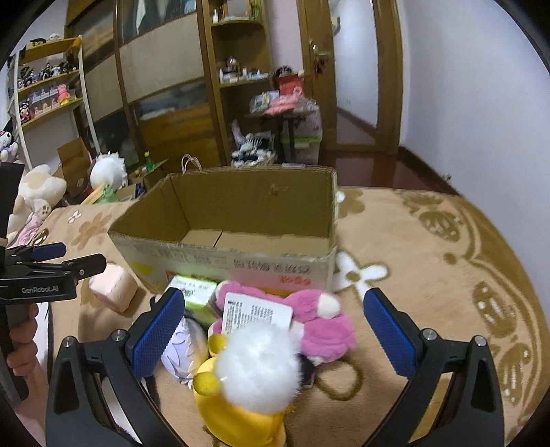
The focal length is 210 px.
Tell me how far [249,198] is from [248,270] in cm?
15.0

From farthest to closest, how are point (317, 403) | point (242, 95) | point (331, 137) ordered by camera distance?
point (331, 137)
point (242, 95)
point (317, 403)

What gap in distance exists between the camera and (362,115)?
5.386 ft

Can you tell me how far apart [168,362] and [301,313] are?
12.8 centimetres

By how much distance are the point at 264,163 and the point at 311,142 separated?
431mm

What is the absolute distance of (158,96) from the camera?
112.8 cm

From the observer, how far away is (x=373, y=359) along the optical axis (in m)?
0.159

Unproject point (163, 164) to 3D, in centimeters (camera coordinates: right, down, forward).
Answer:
(-69.6, -40.0, 116.1)

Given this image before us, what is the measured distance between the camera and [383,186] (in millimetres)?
1334

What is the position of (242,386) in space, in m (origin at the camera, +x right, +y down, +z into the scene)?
(-0.017, 0.085, 0.090)

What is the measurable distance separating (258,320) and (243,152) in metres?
1.255

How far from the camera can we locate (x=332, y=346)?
0.134 meters

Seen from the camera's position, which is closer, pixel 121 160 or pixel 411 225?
pixel 411 225

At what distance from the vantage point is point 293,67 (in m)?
1.369

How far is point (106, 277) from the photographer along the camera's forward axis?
0.215 metres

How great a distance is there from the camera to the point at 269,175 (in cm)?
26.7

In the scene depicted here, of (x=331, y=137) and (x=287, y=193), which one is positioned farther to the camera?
(x=331, y=137)

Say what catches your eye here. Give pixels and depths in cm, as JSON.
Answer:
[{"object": "yellow plush", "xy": [254, 371], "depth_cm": 9.4}, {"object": "fuzzy pink plush", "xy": [323, 323], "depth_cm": 14.1}, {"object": "white printed card tag", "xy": [256, 315], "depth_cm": 14.5}, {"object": "lilac plush", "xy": [182, 347], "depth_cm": 14.6}, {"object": "small green-and-white carton", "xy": [193, 292], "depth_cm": 17.1}]
